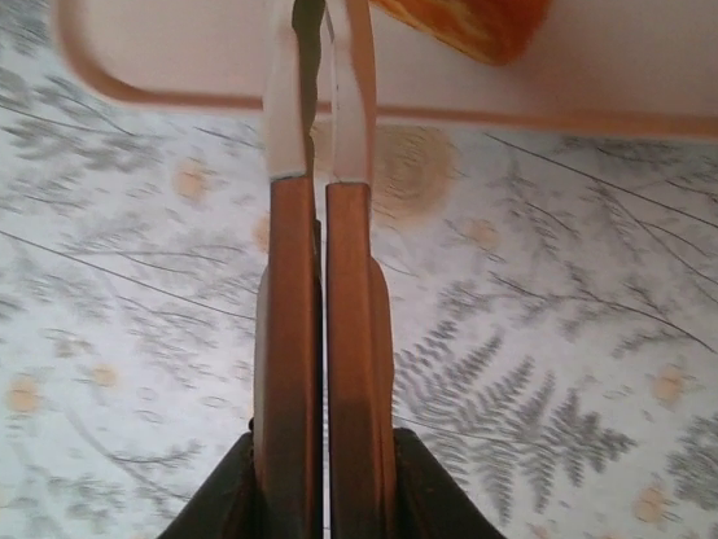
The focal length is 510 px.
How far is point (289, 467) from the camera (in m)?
0.074
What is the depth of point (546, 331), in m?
0.218
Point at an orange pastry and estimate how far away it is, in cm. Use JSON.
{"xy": [486, 14], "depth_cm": 17.7}
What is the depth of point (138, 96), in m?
0.205
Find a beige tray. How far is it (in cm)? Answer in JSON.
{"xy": [627, 55], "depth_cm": 19.4}
